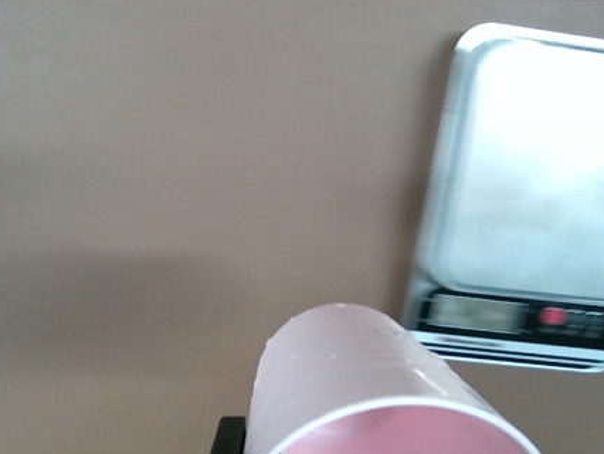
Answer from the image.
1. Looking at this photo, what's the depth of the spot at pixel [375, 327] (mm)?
The depth is 179 mm.
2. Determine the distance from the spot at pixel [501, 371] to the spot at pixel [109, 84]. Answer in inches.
I get 12.6 in.
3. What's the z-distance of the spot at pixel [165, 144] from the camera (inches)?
Approximately 13.3 in.
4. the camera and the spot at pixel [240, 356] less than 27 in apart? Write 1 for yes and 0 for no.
1
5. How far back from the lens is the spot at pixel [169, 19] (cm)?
Somewhere near 32.3 cm.
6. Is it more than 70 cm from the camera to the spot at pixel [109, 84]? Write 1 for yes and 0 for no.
0
